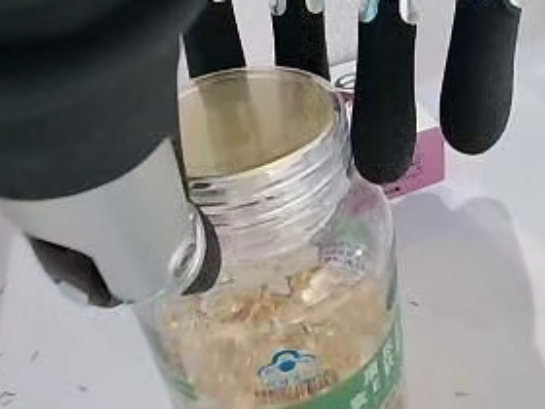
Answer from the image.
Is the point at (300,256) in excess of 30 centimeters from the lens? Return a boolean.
False
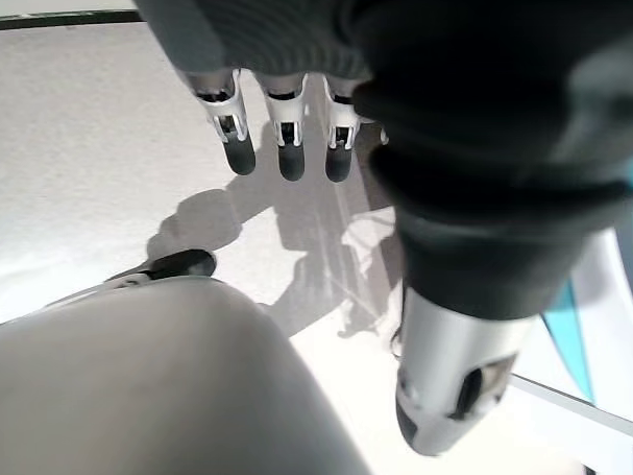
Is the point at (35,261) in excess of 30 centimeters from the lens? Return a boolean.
True
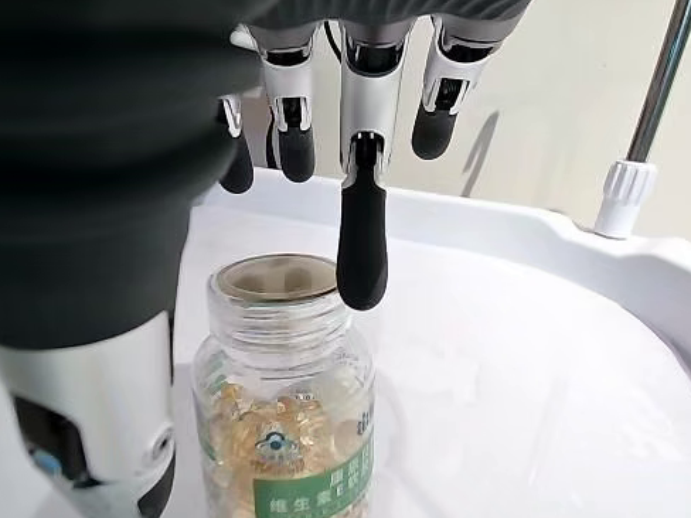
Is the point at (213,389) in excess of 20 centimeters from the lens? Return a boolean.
False
